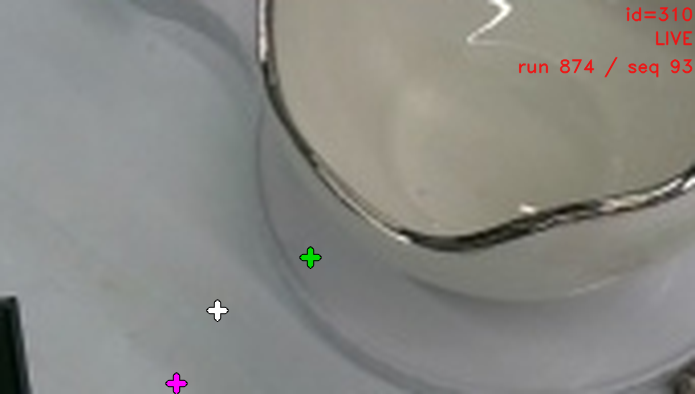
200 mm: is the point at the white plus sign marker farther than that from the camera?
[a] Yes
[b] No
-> [a] Yes
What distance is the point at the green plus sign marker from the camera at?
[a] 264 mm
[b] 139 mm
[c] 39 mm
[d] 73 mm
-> [a] 264 mm
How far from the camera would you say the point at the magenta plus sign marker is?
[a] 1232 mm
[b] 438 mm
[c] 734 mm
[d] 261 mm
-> [d] 261 mm
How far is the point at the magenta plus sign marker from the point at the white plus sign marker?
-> 26 mm
